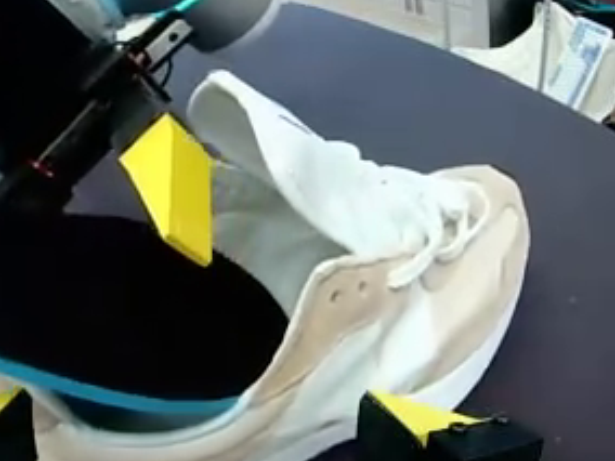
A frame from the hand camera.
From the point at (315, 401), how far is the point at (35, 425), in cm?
Around 9.0 centimetres, point to point.
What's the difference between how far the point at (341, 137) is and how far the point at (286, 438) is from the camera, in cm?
28.4 centimetres.
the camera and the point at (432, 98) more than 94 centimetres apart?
No.
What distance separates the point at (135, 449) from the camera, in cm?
The depth is 12.2 centimetres.
